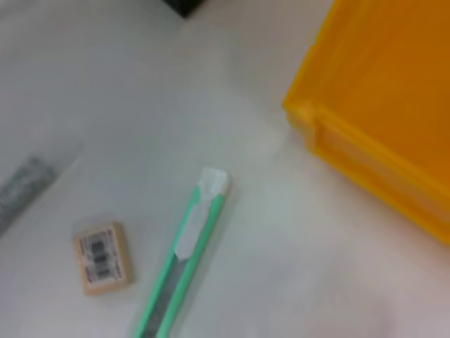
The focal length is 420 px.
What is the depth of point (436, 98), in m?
0.227
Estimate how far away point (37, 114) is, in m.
0.240
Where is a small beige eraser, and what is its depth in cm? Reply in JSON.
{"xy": [100, 246], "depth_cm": 21.1}
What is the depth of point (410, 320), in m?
0.204
